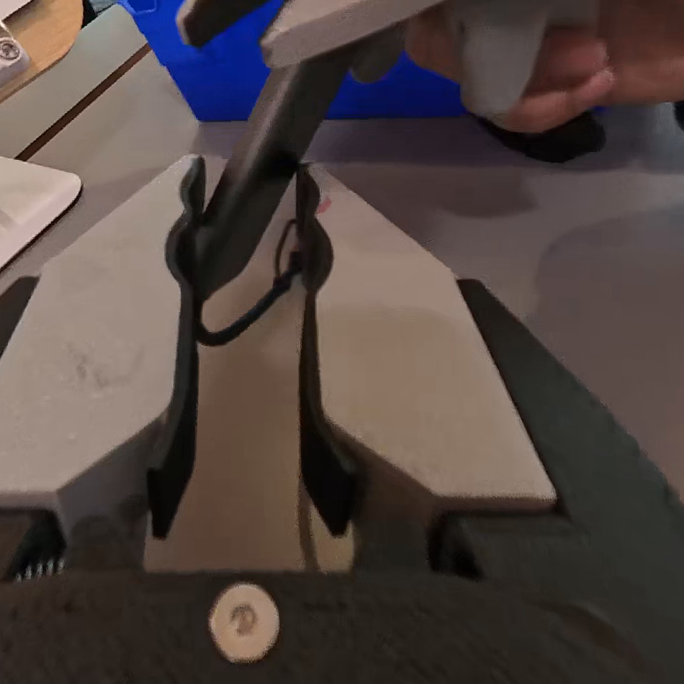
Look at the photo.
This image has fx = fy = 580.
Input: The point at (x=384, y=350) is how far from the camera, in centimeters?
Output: 8.5 centimeters
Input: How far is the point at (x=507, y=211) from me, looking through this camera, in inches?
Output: 10.9 inches
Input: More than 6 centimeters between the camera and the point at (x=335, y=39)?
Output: yes
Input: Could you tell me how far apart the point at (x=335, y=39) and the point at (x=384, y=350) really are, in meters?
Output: 0.052 meters
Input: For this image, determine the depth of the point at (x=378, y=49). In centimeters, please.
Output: 14.9 centimeters
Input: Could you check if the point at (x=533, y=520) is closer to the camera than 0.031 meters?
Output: no
